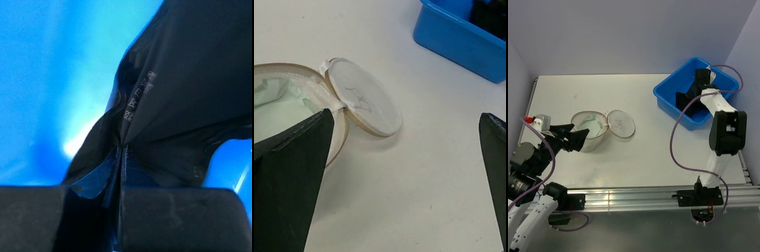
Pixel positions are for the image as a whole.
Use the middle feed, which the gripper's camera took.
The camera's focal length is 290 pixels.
- How far does the hand have to reach forward to get level with the laundry bag at (x=261, y=108)?
- 12.7 cm.
- Which way to the laundry bag at (x=261, y=108) from the tool tip, left or right?
- Left.
